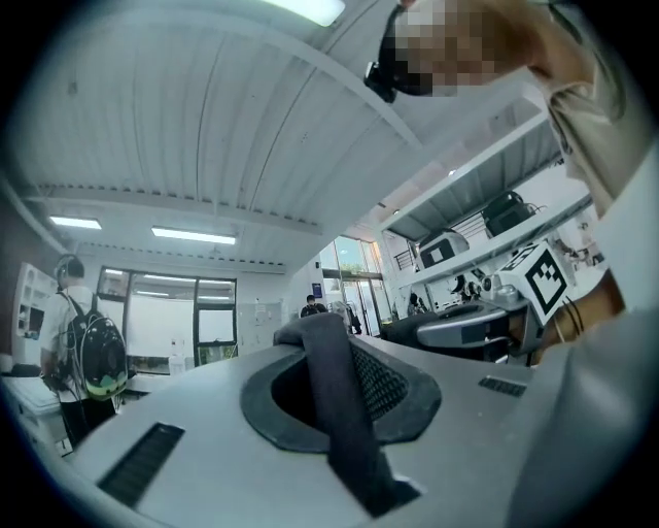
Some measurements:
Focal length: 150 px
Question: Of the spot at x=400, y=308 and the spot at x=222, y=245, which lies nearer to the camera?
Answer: The spot at x=400, y=308 is closest.

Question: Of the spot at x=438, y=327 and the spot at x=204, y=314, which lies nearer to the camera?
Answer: The spot at x=438, y=327 is closest.

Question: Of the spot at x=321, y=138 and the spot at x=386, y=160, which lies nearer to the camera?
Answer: The spot at x=321, y=138 is closest.

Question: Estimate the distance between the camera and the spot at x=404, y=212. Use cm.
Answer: 95 centimeters from the camera.

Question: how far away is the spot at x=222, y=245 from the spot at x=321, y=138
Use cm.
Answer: ~277 centimeters

